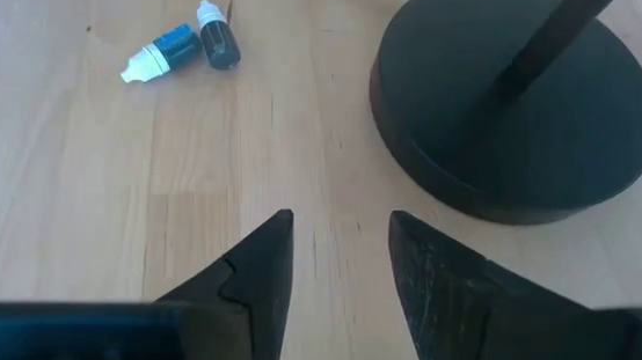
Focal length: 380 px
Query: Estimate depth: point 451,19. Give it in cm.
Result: roughly 21.7 cm
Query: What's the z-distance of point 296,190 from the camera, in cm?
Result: roughly 19.9 cm
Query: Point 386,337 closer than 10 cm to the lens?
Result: no
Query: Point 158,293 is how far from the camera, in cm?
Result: roughly 17.3 cm
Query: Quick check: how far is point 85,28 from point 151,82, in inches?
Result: roughly 2.4 in
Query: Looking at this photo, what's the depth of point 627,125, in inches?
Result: roughly 7.9 in
